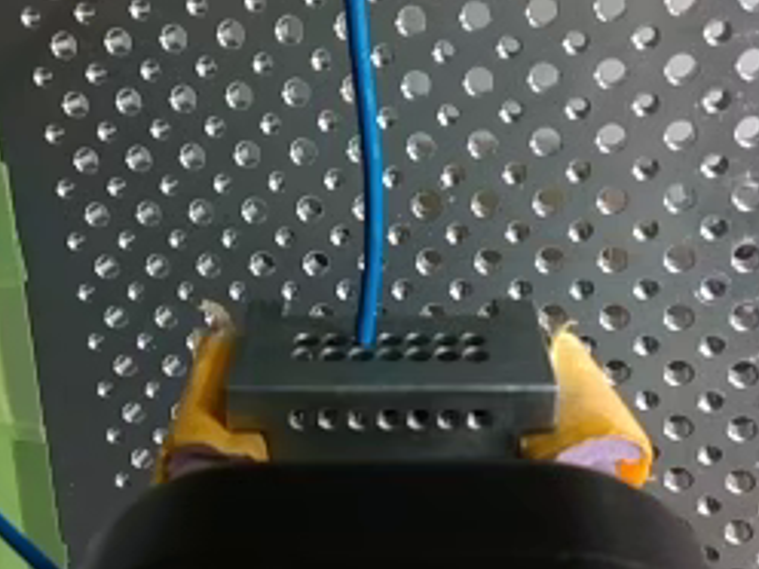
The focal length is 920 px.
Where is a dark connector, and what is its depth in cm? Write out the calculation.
Pixel: (393, 359)
Edge pixels: (228, 382), (555, 382)
Size in the image = 555 - 228 = 327 px
Real size ≈ 4.1 cm
Depth = focal length × real size / size in the image = 920 × 4.1 / 327 = 11.5 cm
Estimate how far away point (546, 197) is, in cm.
29.9
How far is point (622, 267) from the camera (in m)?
0.301
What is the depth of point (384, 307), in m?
0.321
